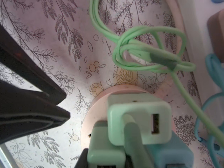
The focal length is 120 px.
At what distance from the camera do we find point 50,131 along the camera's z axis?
147mm

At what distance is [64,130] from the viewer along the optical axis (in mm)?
148

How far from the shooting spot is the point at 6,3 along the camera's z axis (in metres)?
0.13

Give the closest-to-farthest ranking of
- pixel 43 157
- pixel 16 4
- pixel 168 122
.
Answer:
pixel 168 122 → pixel 16 4 → pixel 43 157

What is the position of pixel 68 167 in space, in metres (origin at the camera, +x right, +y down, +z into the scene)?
(-0.060, 0.106, 0.155)

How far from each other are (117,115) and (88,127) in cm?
5.5

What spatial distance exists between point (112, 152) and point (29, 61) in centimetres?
7.3

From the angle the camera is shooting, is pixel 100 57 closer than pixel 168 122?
No

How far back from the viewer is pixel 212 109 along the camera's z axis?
13.1 centimetres

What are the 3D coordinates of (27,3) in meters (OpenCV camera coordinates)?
(-0.094, -0.084, 0.129)

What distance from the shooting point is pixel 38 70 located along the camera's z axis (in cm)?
7.5

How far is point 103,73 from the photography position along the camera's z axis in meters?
0.14

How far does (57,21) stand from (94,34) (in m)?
0.04

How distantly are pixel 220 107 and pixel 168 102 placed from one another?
0.05m

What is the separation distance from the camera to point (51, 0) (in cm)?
13.0

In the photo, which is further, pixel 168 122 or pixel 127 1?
pixel 127 1

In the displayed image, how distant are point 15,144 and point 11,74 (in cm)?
8.6

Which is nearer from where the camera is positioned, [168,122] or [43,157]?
[168,122]

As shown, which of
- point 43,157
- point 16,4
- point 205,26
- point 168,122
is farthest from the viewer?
point 43,157

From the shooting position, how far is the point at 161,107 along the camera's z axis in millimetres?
74

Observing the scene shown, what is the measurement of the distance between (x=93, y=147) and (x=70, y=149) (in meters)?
0.10

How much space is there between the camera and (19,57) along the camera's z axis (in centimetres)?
6.4

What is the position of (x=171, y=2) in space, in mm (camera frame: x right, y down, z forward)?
(56, -73, 118)
